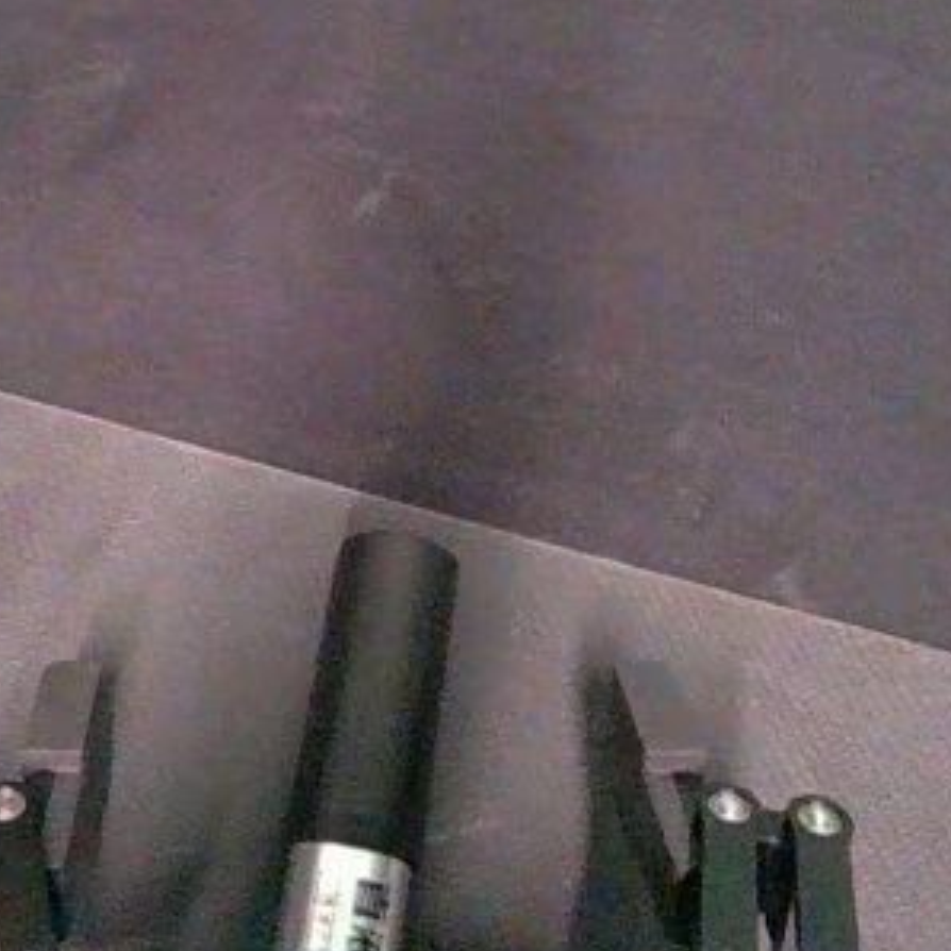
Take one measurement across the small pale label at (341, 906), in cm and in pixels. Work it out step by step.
Physical span ≈ 1.6 cm
Edges: (287, 899), (400, 914)
Span in the image = √((400 − 287)² + (914 − 899)²) = 114 px
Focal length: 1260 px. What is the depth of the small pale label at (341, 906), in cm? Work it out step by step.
Depth = focal length × physical span / span in the image = 1260 × 1.6 / 114 = 17.7 cm
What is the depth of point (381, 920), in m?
0.169
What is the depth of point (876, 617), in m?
0.206
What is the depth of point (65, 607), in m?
0.203
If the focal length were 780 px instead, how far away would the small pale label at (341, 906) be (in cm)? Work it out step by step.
Depth = focal length × physical span / span in the image = 780 × 1.6 / 114 = 10.9 cm
